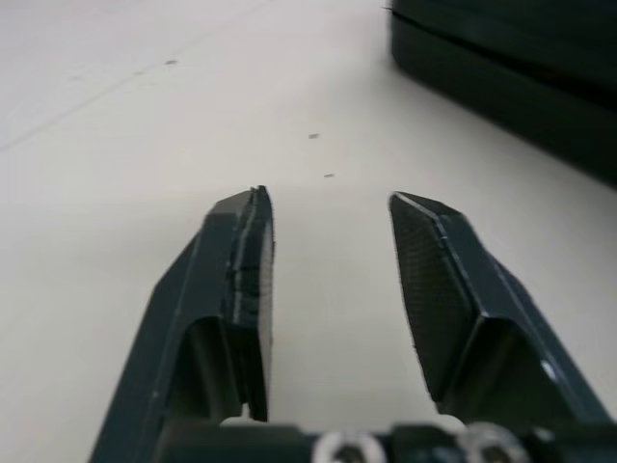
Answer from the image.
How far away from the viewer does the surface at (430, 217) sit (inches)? 2.9 in.
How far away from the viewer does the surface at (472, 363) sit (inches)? 2.5 in.
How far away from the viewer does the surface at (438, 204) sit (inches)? 3.4 in.
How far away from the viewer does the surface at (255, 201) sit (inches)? 3.1 in.
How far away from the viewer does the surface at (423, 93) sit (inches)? 7.8 in.
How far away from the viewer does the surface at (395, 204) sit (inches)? 3.6 in.
